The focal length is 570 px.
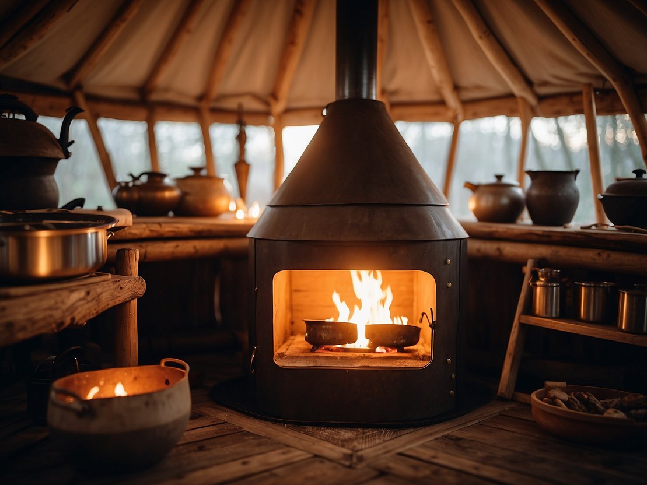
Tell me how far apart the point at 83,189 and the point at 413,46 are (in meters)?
7.07

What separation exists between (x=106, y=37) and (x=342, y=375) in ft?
8.13

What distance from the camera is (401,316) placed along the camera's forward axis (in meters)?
3.12

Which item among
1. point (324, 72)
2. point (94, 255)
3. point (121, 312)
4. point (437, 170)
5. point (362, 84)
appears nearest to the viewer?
point (94, 255)

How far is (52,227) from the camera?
6.61ft

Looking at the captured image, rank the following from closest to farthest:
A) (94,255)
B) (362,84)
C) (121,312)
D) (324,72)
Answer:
(94,255) → (121,312) → (362,84) → (324,72)

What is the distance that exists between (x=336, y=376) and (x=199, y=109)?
103 inches

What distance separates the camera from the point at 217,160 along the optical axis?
8.90 meters

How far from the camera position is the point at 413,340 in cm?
268

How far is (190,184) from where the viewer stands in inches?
149

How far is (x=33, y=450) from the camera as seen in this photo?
217 cm

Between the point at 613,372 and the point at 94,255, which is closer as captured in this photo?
the point at 94,255

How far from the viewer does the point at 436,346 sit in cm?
250

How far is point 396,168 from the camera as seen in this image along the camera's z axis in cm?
259

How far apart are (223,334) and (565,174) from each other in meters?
2.35

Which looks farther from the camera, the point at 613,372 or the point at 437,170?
the point at 437,170

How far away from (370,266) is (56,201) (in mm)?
1500

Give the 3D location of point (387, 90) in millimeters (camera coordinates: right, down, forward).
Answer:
(470, -1123, 4183)

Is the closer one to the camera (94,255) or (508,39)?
(94,255)

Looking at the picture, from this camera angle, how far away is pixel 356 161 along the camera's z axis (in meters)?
2.57

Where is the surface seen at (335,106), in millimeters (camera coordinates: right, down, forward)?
(60, -667, 2780)

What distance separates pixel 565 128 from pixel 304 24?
425cm

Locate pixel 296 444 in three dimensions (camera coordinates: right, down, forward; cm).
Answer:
(-11, 81, 226)
